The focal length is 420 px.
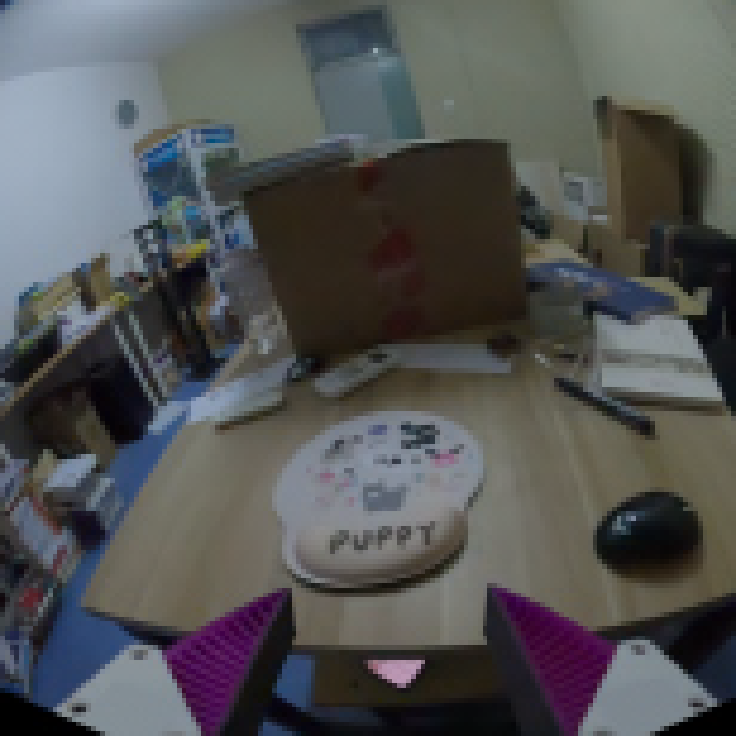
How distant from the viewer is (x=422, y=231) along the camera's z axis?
0.631 meters

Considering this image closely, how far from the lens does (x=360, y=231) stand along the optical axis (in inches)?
24.84

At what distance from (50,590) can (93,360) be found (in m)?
1.563

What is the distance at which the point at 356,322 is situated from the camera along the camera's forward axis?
0.708m

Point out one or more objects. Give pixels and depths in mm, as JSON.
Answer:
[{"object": "round mat", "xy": [384, 489], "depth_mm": 419}, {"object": "mouse", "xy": [647, 528], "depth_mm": 259}, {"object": "cardboard box", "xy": [384, 241], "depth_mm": 638}, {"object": "table", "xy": [203, 513], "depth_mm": 456}]

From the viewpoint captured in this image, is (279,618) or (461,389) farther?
(461,389)

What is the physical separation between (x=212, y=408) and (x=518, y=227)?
0.593m

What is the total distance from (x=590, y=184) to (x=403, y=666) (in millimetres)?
3524

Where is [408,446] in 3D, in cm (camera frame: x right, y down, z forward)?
(4.6, 8.9, 46.9)

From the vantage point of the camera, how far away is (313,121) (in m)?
3.521

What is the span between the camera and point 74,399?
6.050 feet

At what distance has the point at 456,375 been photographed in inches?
23.13

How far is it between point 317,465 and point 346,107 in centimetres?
392.4

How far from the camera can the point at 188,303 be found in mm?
2786

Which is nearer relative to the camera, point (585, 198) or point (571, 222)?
point (571, 222)

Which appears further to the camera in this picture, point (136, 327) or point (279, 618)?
point (136, 327)

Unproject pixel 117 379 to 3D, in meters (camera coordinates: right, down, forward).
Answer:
(-1.437, 0.015, 2.093)

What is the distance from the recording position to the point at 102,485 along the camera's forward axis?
155.5 centimetres
